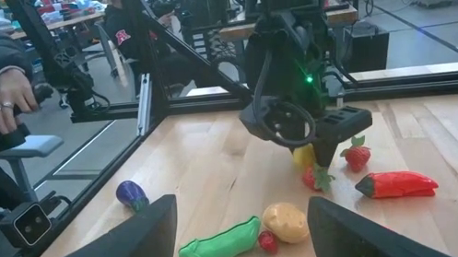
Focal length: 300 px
Q1. From this camera angle, which side of the red pepper at <390, 184> should you avoid searching to find the tan potato: left or right?
A1. right

Q2. If the robot's leftward approach in the camera view was meant to end in line with the tan potato, which error did it make, overshot or stopped short?
A2. overshot

Q3. If the image centre were the origin and the x-axis pointed right, would the red pepper at <390, 184>'s x value be positive or negative?
A3. positive

Q4. In top-left-origin pixel coordinates, would checking whether the y of the pea pod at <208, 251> is below the y of the red pepper at <390, 184> numerically return true?
A4. no

